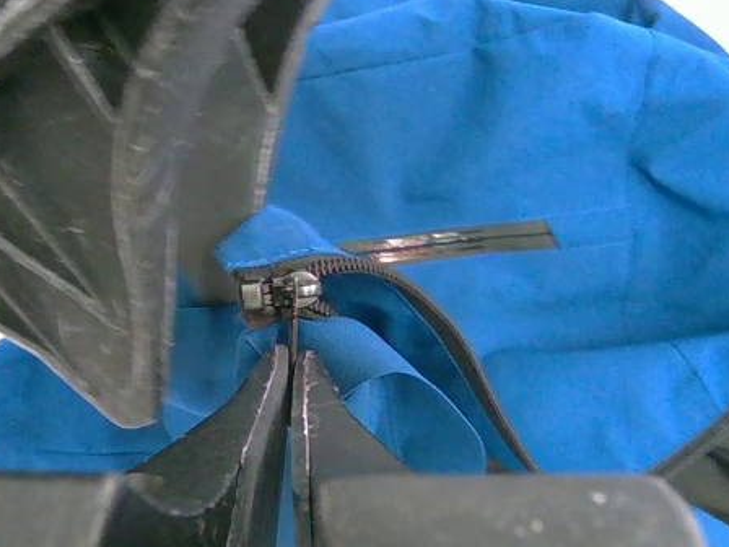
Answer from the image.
Identify the one closer to the camera: the zipper slider or the point at (303, 139).
=> The zipper slider.
